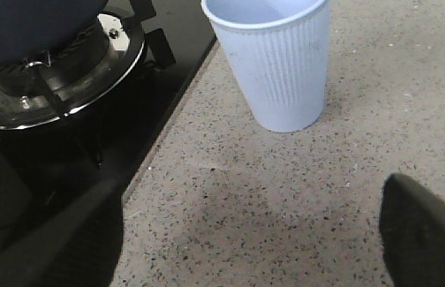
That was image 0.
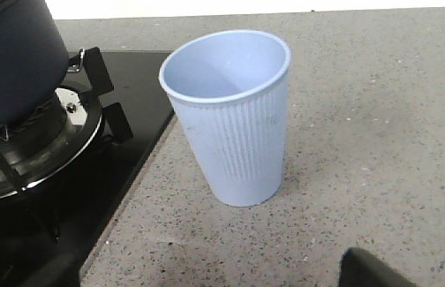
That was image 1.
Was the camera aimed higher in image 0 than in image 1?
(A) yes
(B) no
(B)
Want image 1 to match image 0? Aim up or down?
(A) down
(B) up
(A)
